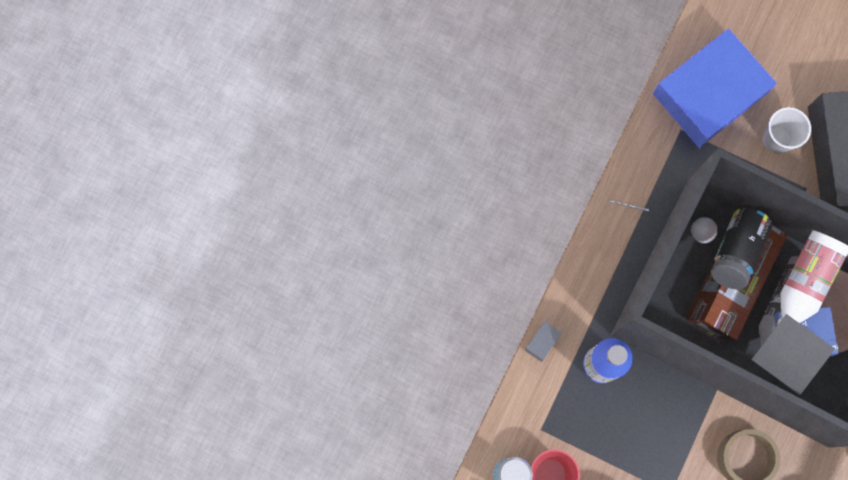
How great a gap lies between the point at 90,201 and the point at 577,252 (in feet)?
4.427

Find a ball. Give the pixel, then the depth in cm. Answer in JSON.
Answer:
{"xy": [704, 230], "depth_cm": 214.3}

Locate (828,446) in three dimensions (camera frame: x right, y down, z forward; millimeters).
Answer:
(663, 338, 2115)

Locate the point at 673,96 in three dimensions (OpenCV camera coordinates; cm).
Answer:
(41.9, -24.1, 216.4)

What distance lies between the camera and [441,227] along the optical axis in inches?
119.04

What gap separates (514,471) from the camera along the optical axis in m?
1.984

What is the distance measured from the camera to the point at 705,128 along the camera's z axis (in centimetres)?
215.5

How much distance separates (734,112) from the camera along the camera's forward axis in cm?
216.0

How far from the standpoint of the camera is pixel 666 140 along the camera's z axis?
7.273 feet

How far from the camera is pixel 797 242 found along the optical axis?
7.162 feet

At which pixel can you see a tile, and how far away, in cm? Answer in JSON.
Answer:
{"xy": [793, 354], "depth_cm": 198.9}

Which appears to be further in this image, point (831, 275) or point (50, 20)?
point (50, 20)

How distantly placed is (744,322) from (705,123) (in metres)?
0.338

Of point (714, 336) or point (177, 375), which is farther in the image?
point (177, 375)

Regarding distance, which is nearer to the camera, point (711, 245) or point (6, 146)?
point (711, 245)

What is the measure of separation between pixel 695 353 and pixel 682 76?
1.646ft

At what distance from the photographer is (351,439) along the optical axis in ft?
9.630

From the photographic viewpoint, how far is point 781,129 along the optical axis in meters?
2.217

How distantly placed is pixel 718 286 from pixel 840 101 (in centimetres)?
37.7
